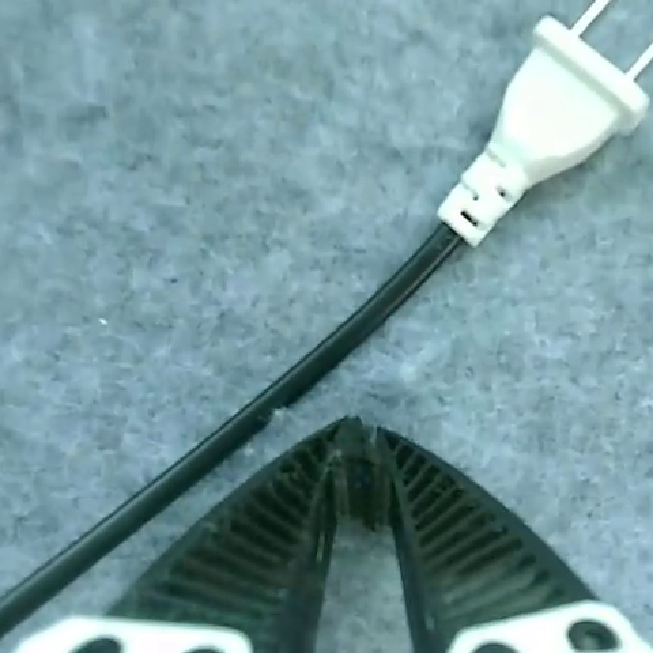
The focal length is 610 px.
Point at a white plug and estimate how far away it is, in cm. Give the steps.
Position in the image: (567, 101)
Opposite edges: (506, 93), (603, 145)
Apparent size = sqrt((603 - 506)^2 + (145 - 93)^2) = 110 px
Physical size: about 2.1 cm
Distance from the camera = focal length * physical size / apparent size = 610 * 2.1 / 110 = 11.6 cm
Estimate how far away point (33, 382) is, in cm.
13.1
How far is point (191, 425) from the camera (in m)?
0.131
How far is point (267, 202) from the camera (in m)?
0.132
